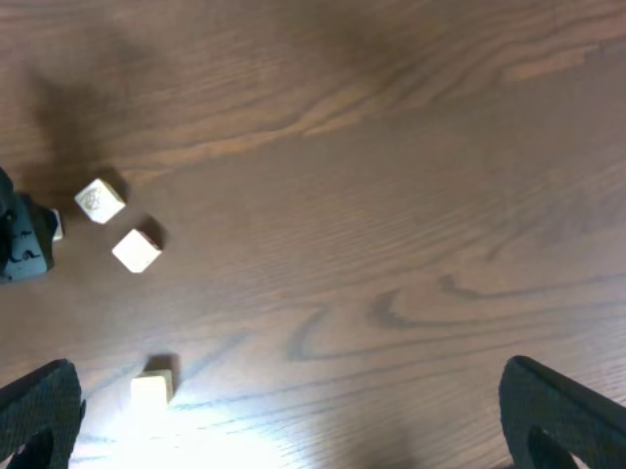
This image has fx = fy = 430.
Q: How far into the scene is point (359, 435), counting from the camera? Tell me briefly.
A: Around 17.1 inches.
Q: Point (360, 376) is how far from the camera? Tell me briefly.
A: 17.3 inches from the camera.
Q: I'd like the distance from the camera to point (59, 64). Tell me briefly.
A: It's roughly 17.3 inches from the lens.
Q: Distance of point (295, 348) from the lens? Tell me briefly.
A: The depth is 17.2 inches.
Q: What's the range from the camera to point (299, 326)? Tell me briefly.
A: Close to 17.3 inches.
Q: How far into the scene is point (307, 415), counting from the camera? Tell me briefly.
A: About 17.0 inches from the camera.
